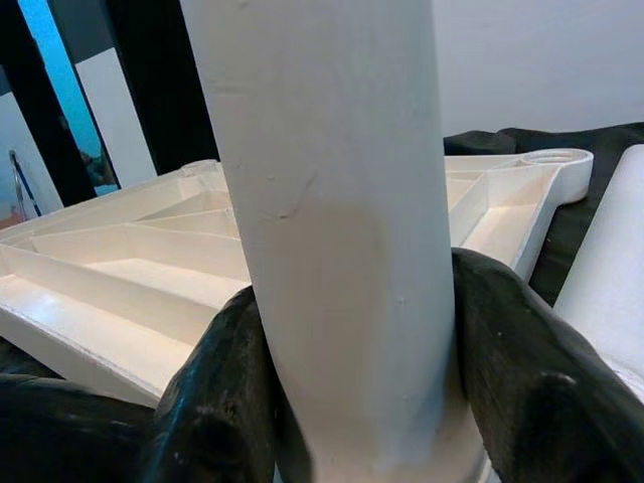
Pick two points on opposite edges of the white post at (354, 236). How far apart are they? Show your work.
Actual size ~ 3.4 cm
Endpoints: (245, 249), (447, 226)
Size in the image = sqrt((447 - 245)**2 + (249 - 226)**2) = 203 px
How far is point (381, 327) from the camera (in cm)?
6.4
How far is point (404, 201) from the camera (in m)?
0.061
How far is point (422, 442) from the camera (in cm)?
7.2
